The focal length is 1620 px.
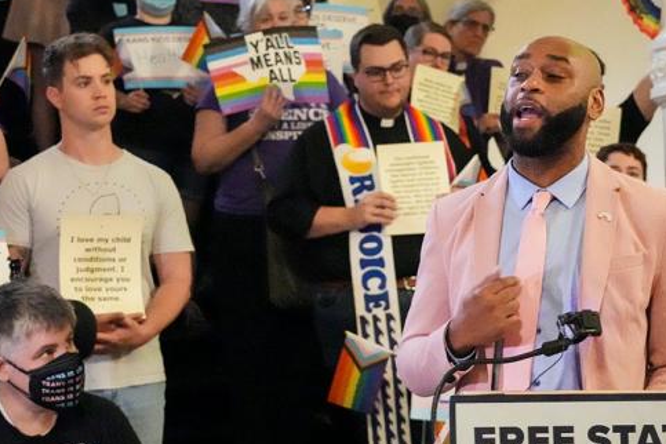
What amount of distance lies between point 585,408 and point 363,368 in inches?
99.0

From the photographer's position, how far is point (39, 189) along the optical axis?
5204mm

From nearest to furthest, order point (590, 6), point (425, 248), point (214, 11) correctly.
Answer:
point (425, 248) → point (214, 11) → point (590, 6)

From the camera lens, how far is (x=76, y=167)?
208 inches

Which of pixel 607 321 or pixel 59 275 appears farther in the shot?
pixel 59 275

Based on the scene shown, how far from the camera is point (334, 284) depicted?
5691 mm

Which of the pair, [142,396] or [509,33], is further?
[509,33]

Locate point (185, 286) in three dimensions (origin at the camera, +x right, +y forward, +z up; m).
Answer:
(-0.48, 5.29, -0.21)

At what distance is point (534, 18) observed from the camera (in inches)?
446

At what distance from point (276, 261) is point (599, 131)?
166 cm

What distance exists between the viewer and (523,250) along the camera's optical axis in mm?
3350

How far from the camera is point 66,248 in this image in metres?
4.97

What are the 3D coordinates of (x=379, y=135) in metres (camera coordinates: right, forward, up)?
(0.17, 5.79, 0.31)

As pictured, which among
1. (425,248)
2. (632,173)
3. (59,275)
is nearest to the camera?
(425,248)

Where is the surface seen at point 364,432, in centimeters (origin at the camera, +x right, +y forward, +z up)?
(11, 554, -71)

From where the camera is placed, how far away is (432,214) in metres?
3.54

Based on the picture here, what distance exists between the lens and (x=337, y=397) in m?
5.46

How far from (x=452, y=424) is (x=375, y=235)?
110 inches

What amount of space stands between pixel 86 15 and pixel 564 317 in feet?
15.7

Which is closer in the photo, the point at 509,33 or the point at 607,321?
the point at 607,321

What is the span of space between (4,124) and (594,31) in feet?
16.7

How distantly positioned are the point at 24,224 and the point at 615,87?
622 centimetres

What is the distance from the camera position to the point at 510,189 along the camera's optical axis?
137 inches
